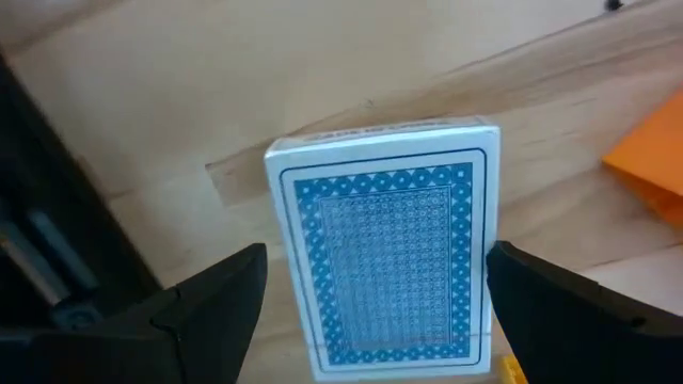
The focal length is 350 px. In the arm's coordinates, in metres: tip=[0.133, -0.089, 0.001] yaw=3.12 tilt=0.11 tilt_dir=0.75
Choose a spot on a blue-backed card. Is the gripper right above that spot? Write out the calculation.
Blue-backed card: at (386, 251)
Where the gripper would land: (376, 255)
Offset right in the image ≈ 0.003 m
Offset up in the image ≈ 0.002 m
Image right, in the arm's axes = (cos(yaw), sin(yaw)) = (cos(3.12), sin(3.12)) = (-1.000, 0.022)
Image up, in the arm's axes = (-sin(yaw), cos(yaw)) = (-0.022, -1.000)
Move = offset right · image right + offset up · image up = 0.003 · (-1.000, 0.022) + 0.002 · (-0.022, -1.000) = (-0.003, -0.002) m
New position = tip + move = (0.133, -0.089) + (-0.003, -0.002) = (0.130, -0.091) m
Length of the move = √((-0.003)² + (-0.002)²) = 0.004 m
Lined up (within 0.02 m)? 0.004 < 0.02, so yes
